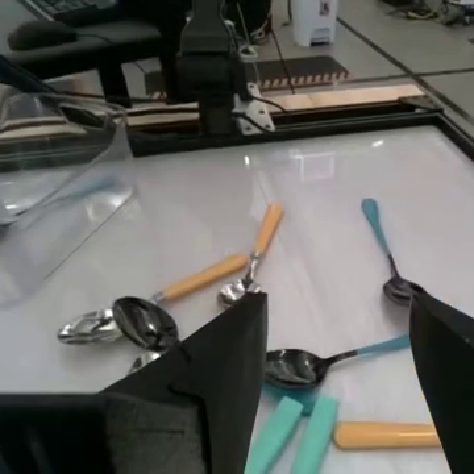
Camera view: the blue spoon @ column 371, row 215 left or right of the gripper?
right
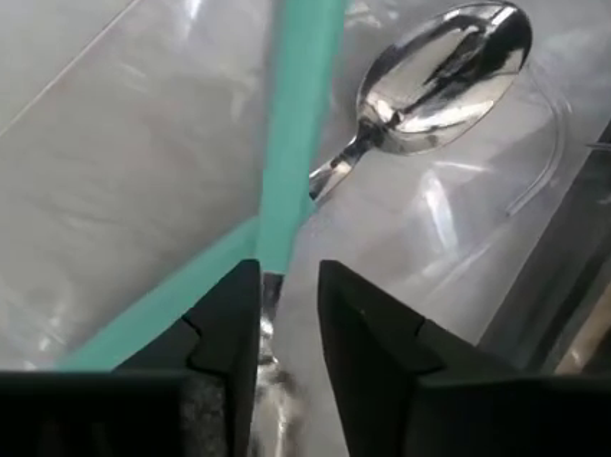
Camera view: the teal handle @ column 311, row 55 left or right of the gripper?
right
